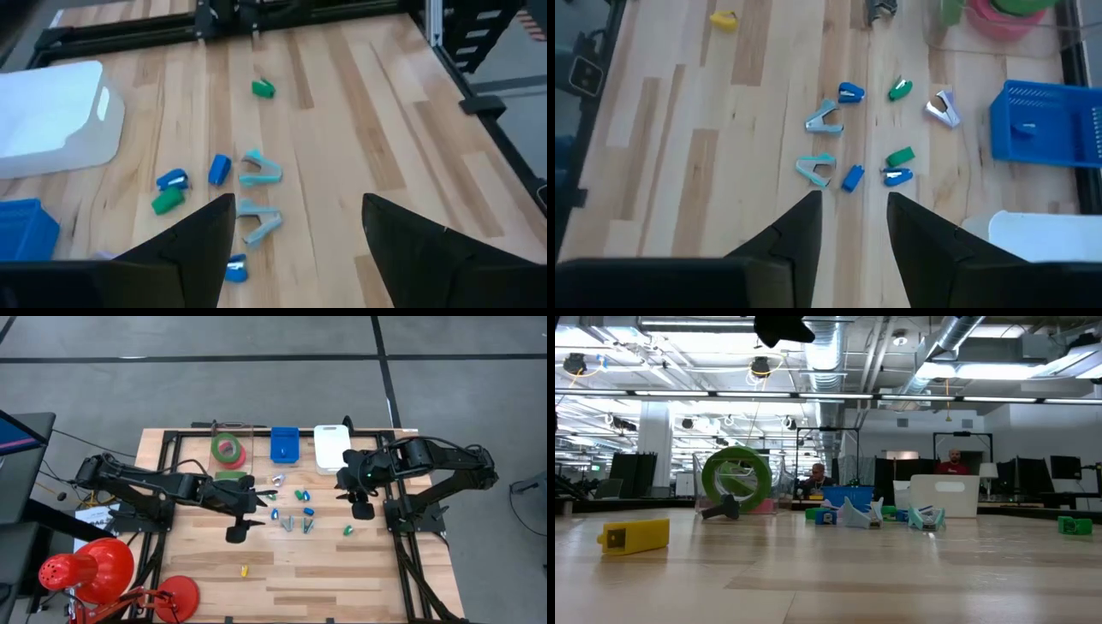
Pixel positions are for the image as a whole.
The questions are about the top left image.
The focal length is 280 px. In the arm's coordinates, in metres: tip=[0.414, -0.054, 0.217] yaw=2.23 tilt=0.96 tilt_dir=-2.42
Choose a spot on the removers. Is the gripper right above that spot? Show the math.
Removers: at (270, 173)
Going straight down, the gripper lands at: (303, 295)
Offset right in the picture ~ -0.037 m
Offset up in the picture ~ 0.146 m
Picture right, in the arm's axes = (cos(yaw), sin(yaw)) = (cos(2.23), sin(2.23)) = (-0.612, 0.790)
Picture up, in the arm's axes = (-sin(yaw), cos(yaw)) = (-0.790, -0.612)
Move = offset right * picture right + offset up * picture up = -0.037 * (-0.612, 0.790) + 0.146 * (-0.790, -0.612) = (-0.093, -0.119) m
New position = tip + move = (0.414, -0.054) + (-0.093, -0.119) = (0.321, -0.173) m
Distance to move = sqrt((-0.093)**2 + (-0.119)**2) = 0.151 m
Lined up (within 0.02 m)? 0.151 >= 0.02, so no
